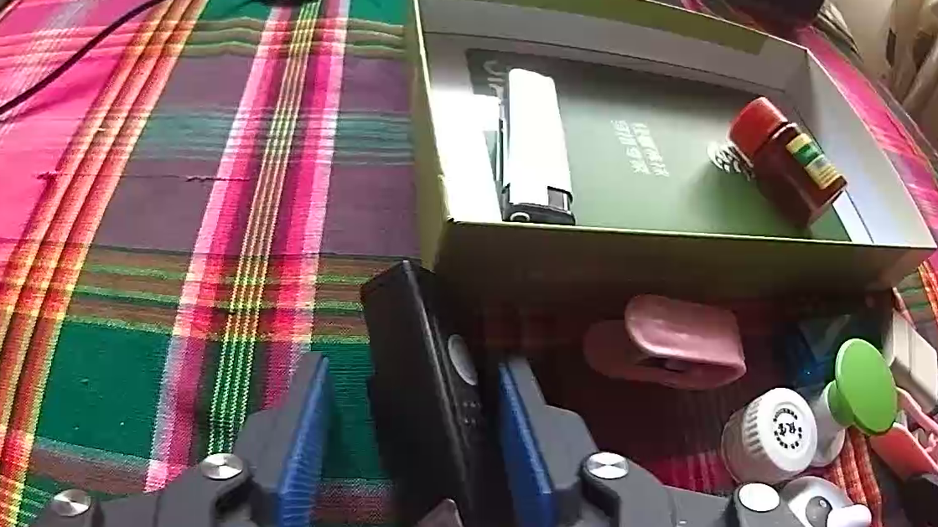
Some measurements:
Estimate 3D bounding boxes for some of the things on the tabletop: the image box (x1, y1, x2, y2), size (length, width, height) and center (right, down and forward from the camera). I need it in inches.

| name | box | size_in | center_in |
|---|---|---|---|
| pink plastic clip | [583, 295, 746, 390] | [1.8, 0.7, 1.0] | [2.2, 1.0, 5.4] |

